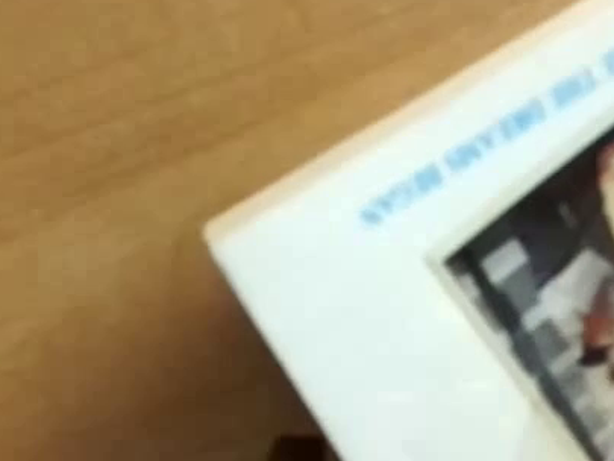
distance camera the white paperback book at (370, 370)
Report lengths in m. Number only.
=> 0.136
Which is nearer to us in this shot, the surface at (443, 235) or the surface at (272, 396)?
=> surface at (443, 235)
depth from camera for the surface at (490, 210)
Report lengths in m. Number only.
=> 0.135
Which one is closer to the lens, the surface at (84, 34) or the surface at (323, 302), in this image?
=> surface at (323, 302)
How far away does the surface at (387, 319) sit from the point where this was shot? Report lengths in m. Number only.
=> 0.136
